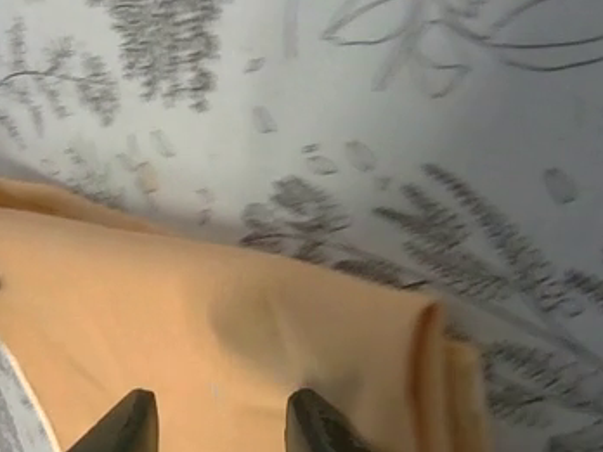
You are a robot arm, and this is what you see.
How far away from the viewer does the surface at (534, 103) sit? The camera is 10 centimetres from the surface at (534, 103).
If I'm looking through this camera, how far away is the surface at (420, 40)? Roughly 11 centimetres from the viewpoint.
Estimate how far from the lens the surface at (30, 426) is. I'd estimate 38 centimetres.
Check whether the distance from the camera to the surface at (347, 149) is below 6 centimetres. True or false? False
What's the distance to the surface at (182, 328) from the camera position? Approximately 18 centimetres.
